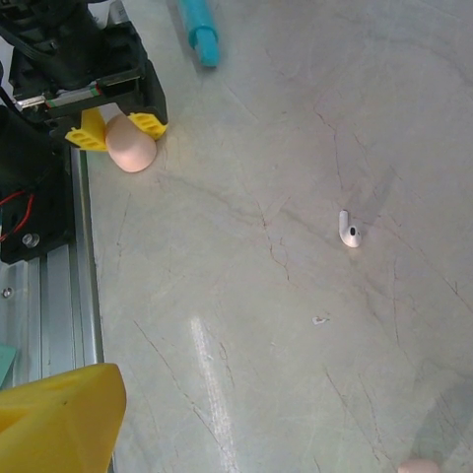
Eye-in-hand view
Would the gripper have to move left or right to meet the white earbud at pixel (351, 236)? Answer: right
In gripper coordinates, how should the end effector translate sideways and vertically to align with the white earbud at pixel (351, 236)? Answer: right by 4 cm; down by 5 cm
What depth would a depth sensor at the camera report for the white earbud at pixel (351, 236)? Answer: 27 cm
